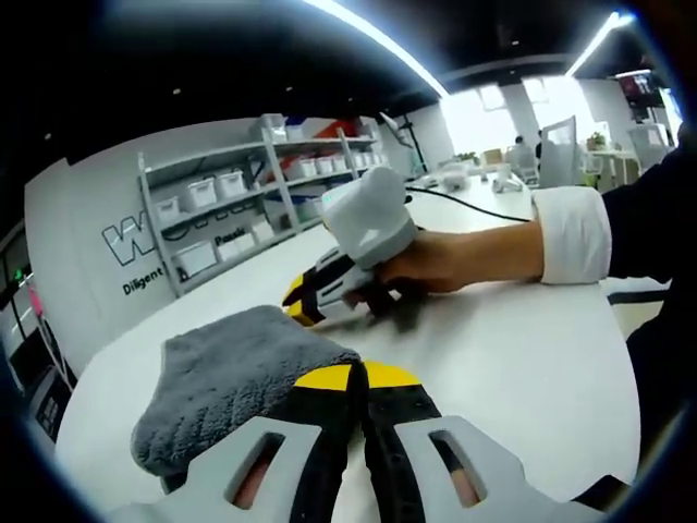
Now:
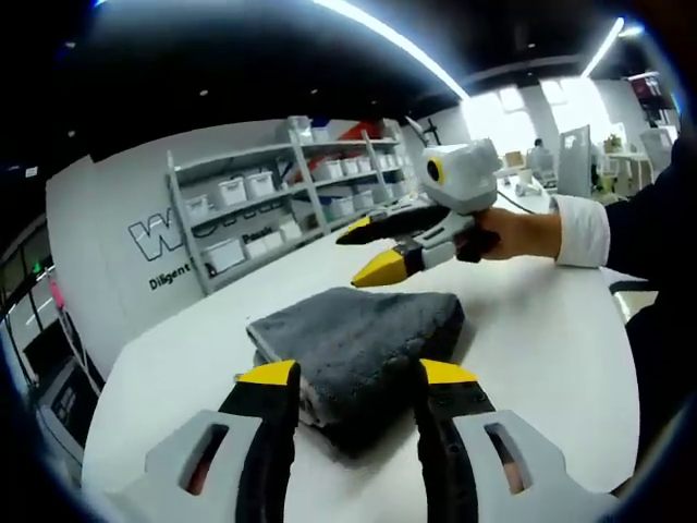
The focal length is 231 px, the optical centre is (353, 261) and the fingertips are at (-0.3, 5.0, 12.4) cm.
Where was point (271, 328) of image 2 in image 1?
[178, 349]
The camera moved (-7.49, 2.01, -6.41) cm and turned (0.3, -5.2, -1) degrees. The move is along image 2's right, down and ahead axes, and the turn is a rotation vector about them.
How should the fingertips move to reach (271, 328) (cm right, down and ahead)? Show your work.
In image 1: (178, 349)
Lens distortion: too large to triangulate
Depth ≈ 22.8 cm
Right of the camera ≈ -8.7 cm
Down from the camera ≈ 7.2 cm
From the fingertips = (right, down, depth) − fingertips = (-8.7, 7.2, 22.8) − (-0.3, 5.0, 12.4) = (-8.4, 2.2, 10.4) cm
Between the fingers? no
